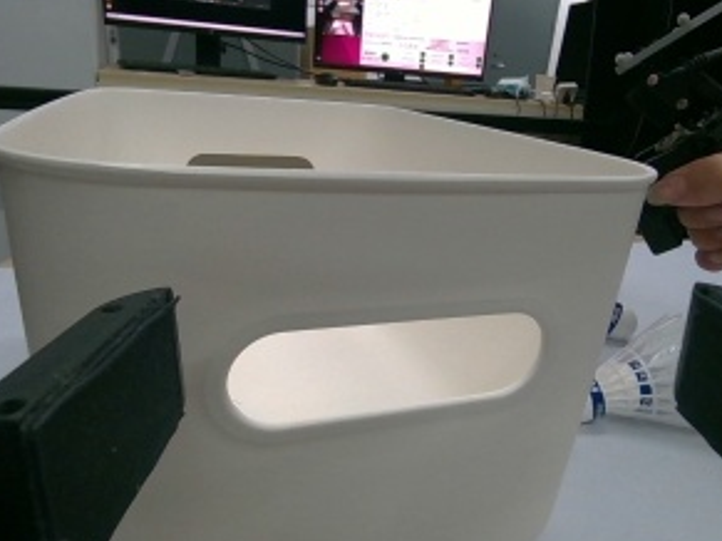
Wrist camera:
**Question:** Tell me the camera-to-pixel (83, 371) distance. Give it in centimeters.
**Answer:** 6.5cm

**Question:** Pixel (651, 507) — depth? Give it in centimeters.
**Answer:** 23.2cm

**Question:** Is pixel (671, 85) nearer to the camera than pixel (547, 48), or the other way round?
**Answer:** Pixel (671, 85)

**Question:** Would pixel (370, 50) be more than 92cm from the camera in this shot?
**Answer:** Yes

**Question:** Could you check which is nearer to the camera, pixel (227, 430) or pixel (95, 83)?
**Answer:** Pixel (227, 430)

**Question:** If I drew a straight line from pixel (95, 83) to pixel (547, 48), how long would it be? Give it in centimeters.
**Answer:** 269.0cm

